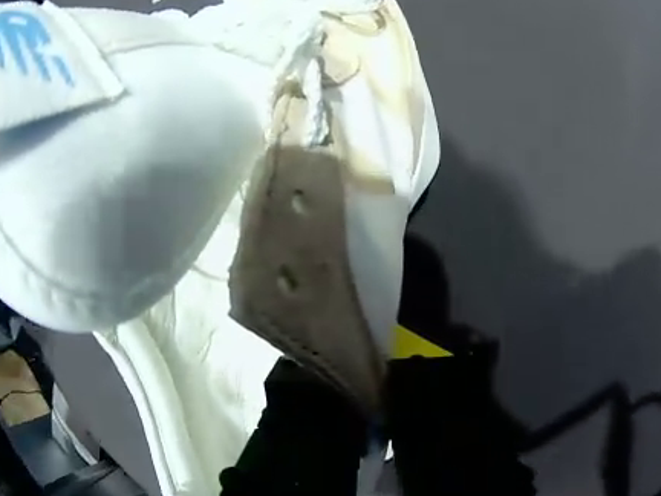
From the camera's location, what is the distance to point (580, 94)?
0.535ft

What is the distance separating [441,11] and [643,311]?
0.280 m

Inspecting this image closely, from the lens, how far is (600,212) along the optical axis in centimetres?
16.3

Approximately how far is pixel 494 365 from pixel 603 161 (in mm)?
162

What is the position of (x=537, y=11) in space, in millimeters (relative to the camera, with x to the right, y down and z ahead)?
(161, -186, 166)

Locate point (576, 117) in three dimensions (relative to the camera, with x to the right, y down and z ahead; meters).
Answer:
(0.171, -0.088, 0.165)

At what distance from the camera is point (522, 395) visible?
0.177m

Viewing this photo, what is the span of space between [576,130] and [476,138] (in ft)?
0.258

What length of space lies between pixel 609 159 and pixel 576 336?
5.06 inches

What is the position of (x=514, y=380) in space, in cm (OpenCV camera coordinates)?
(11.8, 9.3, 17.8)

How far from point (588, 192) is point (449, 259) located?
11.1 centimetres

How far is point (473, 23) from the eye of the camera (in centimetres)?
17.9

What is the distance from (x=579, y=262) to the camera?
16.8 centimetres

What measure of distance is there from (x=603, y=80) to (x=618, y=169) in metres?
0.074

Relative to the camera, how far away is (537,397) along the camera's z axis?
17.4 cm

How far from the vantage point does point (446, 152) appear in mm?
187

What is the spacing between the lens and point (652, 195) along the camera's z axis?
15.1 centimetres

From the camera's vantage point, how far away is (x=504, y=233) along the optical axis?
180 mm
